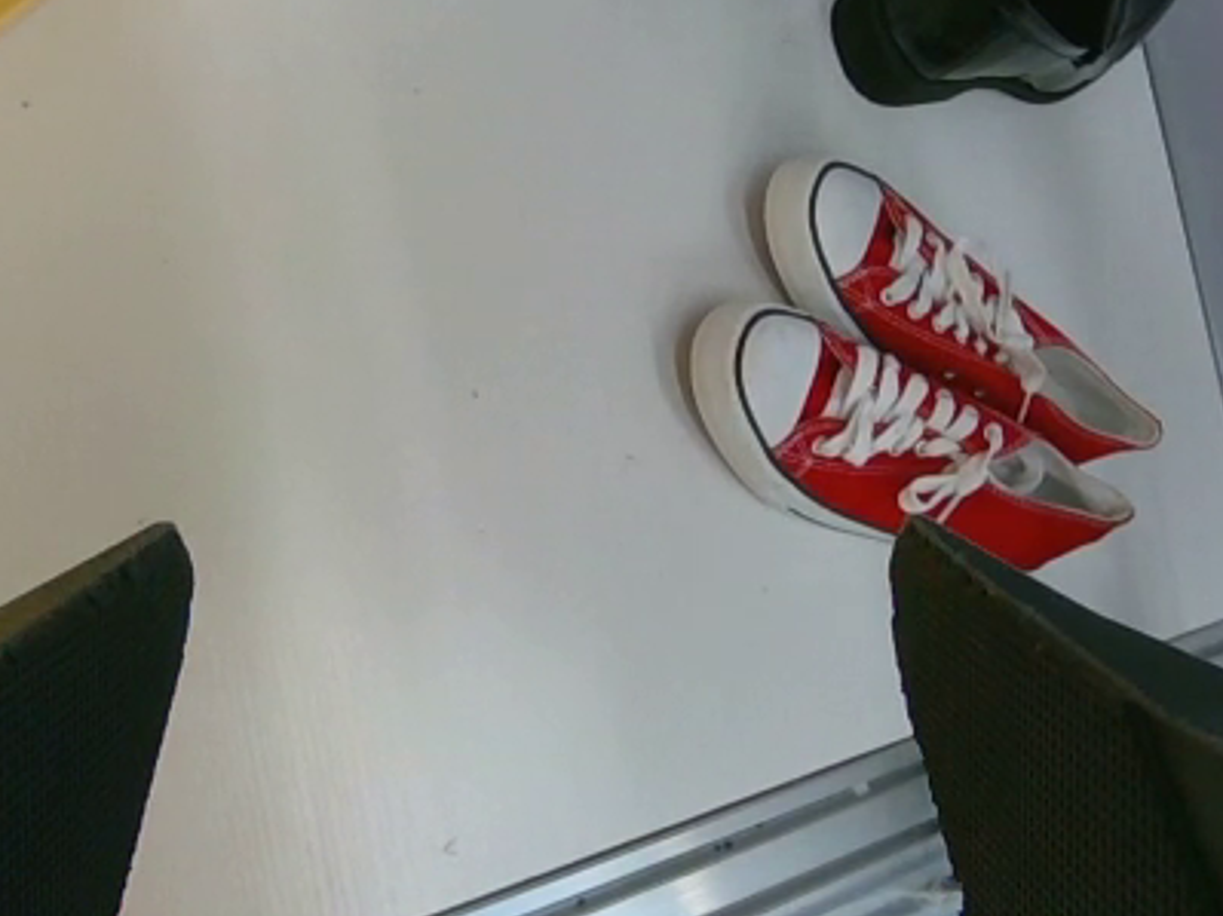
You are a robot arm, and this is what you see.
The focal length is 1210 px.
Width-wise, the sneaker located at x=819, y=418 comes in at 8cm.
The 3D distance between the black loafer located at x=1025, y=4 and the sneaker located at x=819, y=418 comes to 24cm.
